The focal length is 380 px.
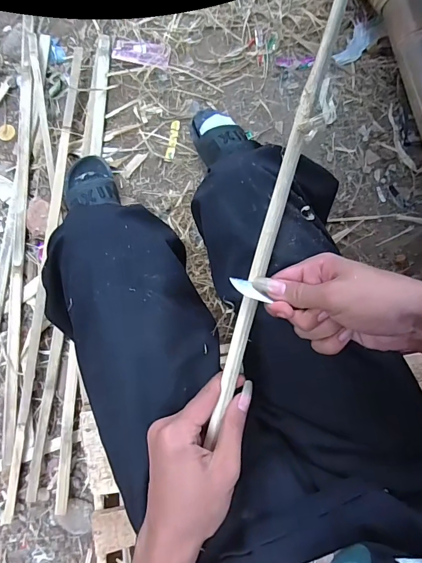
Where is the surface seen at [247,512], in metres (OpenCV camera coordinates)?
(0.032, 0.204, 0.337)

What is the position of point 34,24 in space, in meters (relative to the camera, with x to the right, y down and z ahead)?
(-0.378, -0.551, 0.819)

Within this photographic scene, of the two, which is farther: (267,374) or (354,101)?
(354,101)

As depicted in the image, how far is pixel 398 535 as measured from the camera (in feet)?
0.93

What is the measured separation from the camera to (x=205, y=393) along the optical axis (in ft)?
1.03

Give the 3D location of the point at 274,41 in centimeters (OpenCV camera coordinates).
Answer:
(13.9, -52.5, 83.6)

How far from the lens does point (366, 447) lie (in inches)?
12.98

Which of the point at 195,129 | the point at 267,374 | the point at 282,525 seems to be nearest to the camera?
the point at 282,525

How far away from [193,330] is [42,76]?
2.387 feet

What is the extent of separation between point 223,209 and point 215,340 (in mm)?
129

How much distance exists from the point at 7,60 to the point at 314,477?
3.189 ft

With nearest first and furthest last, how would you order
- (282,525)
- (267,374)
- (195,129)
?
(282,525)
(267,374)
(195,129)

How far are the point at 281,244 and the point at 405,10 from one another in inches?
20.11

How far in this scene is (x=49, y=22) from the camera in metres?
0.83

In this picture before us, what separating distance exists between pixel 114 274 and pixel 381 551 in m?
0.29

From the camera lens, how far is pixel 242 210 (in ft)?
1.15

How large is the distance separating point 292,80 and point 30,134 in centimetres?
57.7

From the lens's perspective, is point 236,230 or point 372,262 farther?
point 372,262

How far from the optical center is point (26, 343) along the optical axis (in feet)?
2.56

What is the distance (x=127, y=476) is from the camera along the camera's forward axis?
0.35 metres

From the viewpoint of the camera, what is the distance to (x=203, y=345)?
0.37 metres

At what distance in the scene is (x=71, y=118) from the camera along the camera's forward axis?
0.78 meters

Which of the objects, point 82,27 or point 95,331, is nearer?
point 95,331
